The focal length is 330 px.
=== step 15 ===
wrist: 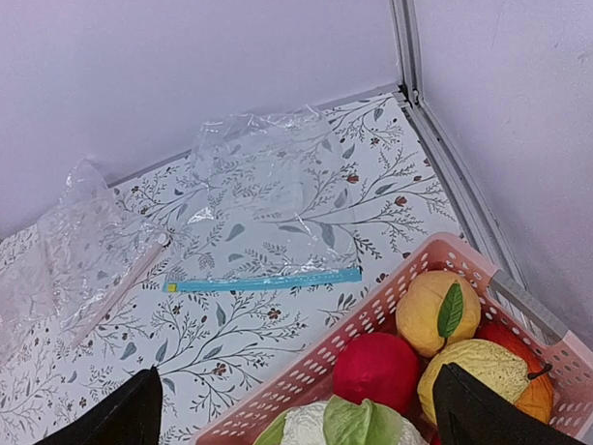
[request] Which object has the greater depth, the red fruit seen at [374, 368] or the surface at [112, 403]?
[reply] The red fruit seen at [374, 368].
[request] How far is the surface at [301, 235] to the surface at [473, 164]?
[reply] 24.7 centimetres.
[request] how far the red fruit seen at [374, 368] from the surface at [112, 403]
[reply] 20.3 centimetres.
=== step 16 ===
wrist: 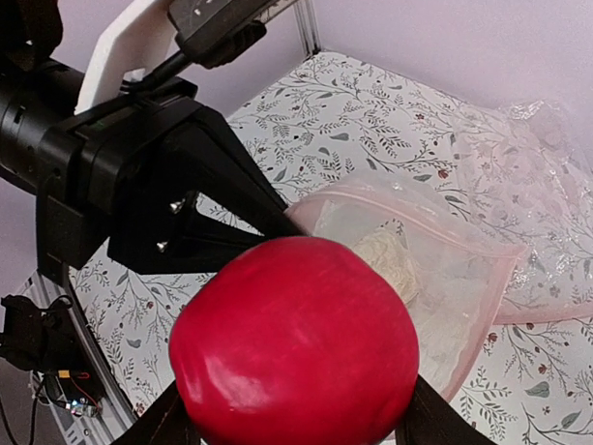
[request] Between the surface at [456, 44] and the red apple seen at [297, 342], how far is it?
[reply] 57.7 centimetres.
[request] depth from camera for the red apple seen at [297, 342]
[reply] 6.7 centimetres.
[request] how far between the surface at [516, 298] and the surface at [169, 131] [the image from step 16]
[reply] 40.1 centimetres.
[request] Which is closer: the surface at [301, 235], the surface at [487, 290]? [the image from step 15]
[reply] The surface at [487, 290].
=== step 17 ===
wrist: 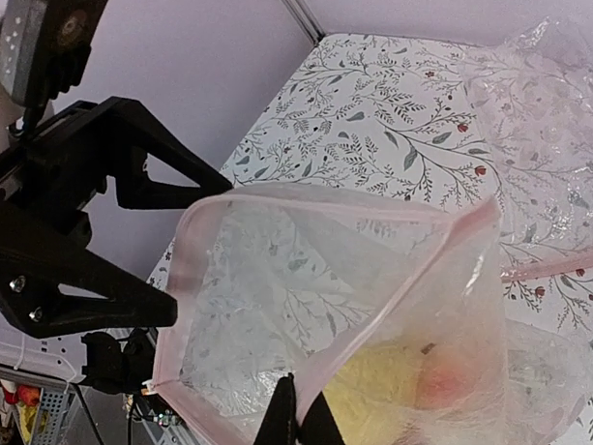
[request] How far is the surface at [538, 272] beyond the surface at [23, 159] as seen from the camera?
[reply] 17.4 centimetres.
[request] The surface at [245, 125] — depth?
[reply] 69.5 centimetres.
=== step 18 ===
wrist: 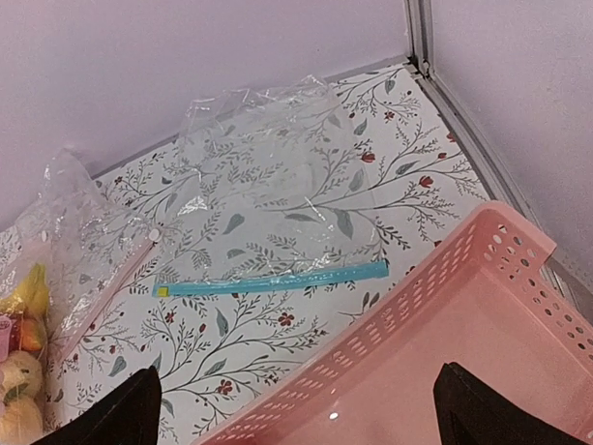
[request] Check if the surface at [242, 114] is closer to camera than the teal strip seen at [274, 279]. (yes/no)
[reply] No.
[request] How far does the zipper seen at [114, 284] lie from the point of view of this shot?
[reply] 38.6 centimetres.
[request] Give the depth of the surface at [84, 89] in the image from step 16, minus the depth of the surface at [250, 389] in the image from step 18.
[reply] -19.1 centimetres.
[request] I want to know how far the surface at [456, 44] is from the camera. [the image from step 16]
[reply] 45.8 centimetres.
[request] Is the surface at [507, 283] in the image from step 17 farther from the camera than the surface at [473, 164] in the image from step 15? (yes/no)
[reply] No.
